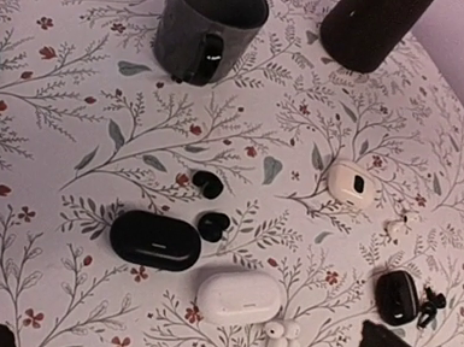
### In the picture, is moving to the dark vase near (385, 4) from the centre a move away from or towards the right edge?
towards

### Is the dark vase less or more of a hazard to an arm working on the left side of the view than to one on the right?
less

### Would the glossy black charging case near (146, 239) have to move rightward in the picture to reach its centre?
yes

